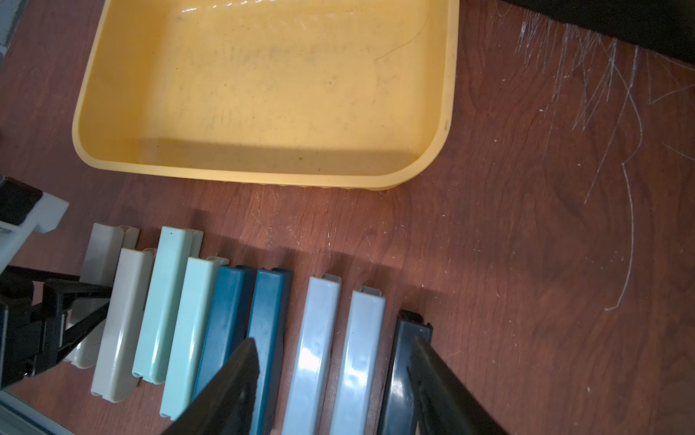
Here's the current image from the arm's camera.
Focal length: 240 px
> What's the camera depth reading for the glossy black bar at pixel 400,368?
1: 0.284 metres 2: 0.180 metres 3: 0.450 metres
2
> Check whether the distance from the camera to the spot at 237,23 is below 0.6 metres.
1: No 2: Yes
2
> Roughly how much farther back than the spot at 519,272 is the spot at 236,114?
1: 0.146 metres 2: 0.103 metres 3: 0.073 metres
3
> Does the camera see the spot at 420,111 from a shorter distance than the spot at 195,27?
1: No 2: Yes
2
> Find the depth of the spot at 525,373.
1: 0.196 metres 2: 0.055 metres 3: 0.104 metres 4: 0.369 metres
1
